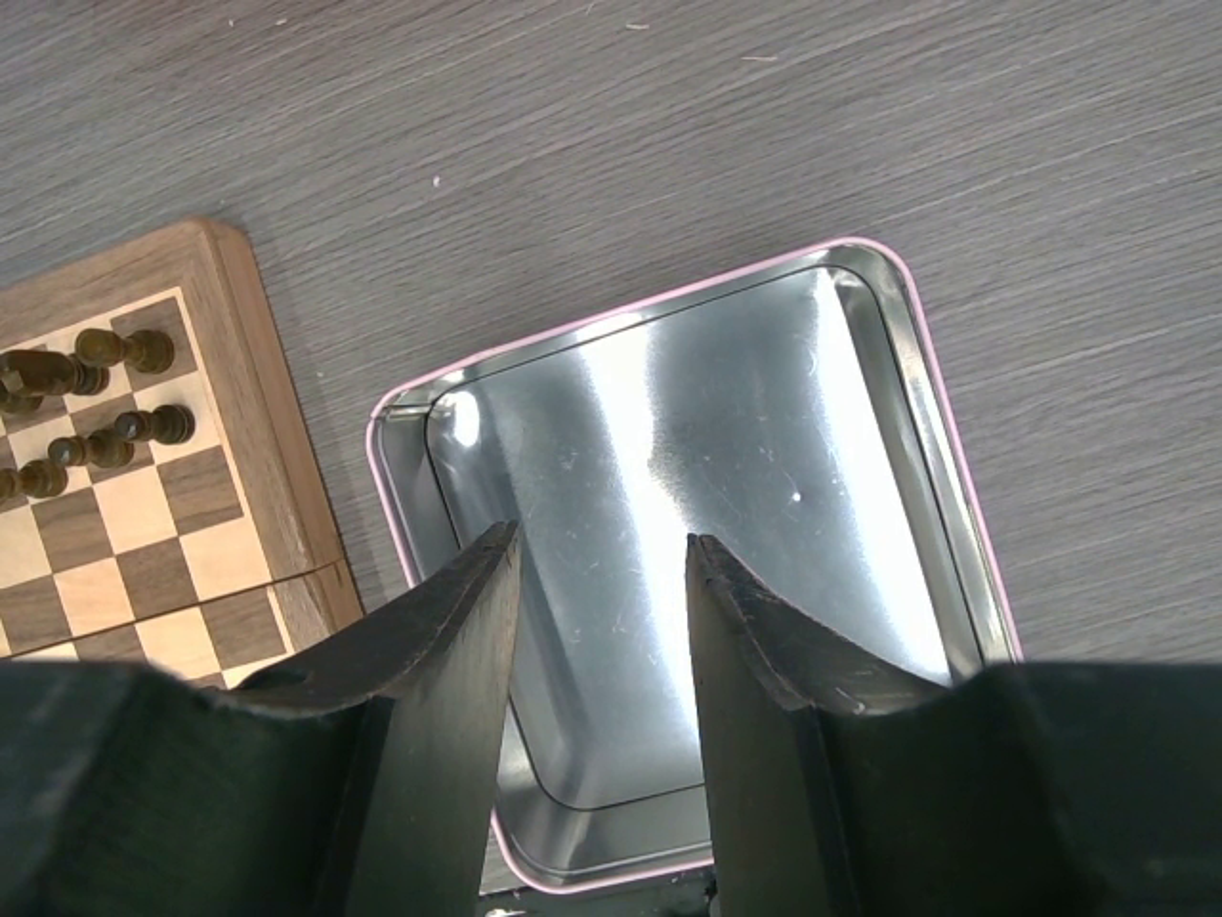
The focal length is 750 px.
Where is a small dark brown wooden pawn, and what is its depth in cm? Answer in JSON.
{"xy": [104, 449], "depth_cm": 28.8}
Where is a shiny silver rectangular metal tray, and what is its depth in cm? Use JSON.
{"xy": [760, 409], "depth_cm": 28.2}
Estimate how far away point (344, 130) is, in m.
0.297
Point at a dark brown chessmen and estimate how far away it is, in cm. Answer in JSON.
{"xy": [146, 352], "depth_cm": 27.9}
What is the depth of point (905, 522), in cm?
27.9
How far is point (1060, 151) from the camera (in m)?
0.262
